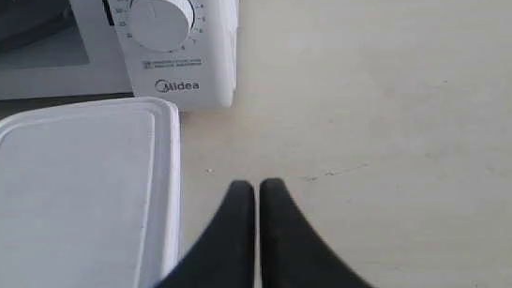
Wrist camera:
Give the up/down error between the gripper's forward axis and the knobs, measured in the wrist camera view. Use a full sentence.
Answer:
Viewed through the wrist-mounted camera, the knobs are displaced vertically from the gripper's boresight by 0.5cm up.
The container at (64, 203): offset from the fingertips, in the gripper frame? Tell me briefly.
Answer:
It's 11.1cm to the left, 8.6cm down and 13.2cm forward.
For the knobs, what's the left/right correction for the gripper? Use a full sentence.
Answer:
Taken left-right from the claw, the knobs are located 6.5cm to the left.
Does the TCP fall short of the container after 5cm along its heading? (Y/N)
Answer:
Y
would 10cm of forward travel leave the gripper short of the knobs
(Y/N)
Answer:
Y
